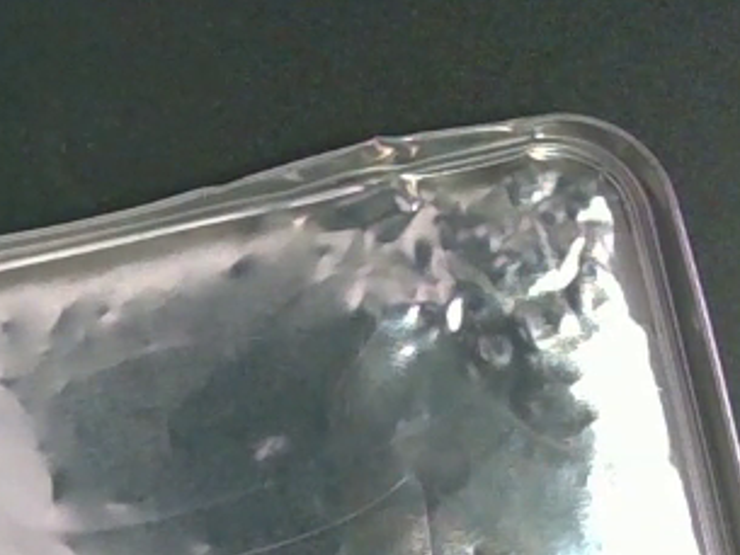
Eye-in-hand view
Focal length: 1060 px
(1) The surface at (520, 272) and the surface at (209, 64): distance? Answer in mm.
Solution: roughly 74 mm
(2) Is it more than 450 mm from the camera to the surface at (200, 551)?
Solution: no
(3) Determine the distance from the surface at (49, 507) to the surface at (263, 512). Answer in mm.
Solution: roughly 43 mm
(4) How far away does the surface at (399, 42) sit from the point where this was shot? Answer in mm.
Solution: roughly 215 mm
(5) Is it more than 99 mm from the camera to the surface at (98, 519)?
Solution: yes
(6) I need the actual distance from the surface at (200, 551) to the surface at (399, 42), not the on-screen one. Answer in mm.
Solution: roughly 107 mm
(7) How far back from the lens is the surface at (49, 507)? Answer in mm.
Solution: roughly 201 mm
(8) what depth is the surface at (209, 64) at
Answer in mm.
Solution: roughly 216 mm
